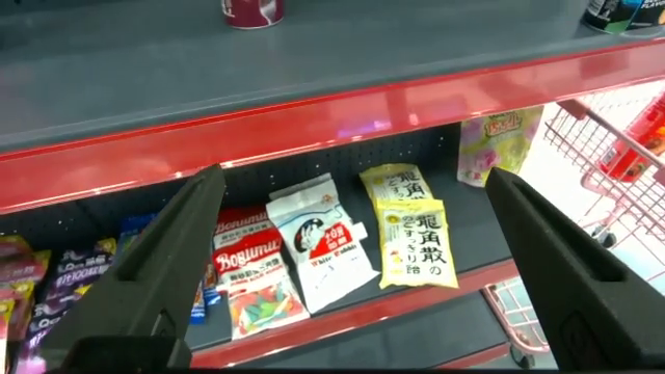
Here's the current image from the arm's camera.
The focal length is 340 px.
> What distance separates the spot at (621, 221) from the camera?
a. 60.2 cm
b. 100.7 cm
b.
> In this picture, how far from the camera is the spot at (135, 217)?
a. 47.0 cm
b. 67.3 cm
b.
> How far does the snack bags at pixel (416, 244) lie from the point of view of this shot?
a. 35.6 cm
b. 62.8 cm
b.
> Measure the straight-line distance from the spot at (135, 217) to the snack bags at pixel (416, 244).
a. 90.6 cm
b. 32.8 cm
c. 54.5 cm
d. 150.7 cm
c.
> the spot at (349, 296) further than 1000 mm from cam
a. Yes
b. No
b.
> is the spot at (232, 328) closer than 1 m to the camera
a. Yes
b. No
a.
